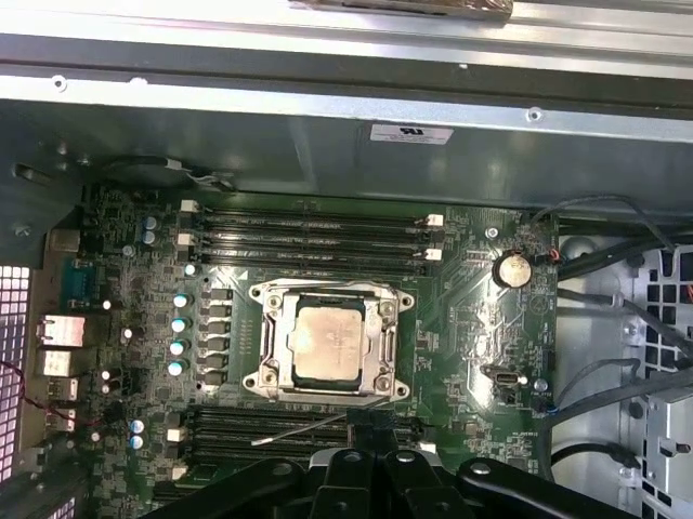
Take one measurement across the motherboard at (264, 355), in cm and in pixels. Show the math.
Physical size ~ 29.0 cm
Endpoints: (91, 352), (553, 362)
Apparent size = sqrt((553 - 91)**2 + (362 - 352)**2) = 462 px
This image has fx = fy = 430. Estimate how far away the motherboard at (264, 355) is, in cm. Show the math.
Distance from the camera = focal length * physical size / apparent size = 430 * 29.0 / 462 = 27.0 cm
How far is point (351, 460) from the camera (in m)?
0.111
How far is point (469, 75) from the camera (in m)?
0.125
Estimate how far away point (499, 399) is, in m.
0.270
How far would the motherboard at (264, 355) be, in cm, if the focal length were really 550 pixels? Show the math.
Distance from the camera = focal length * physical size / apparent size = 550 * 29.0 / 462 = 34.5 cm
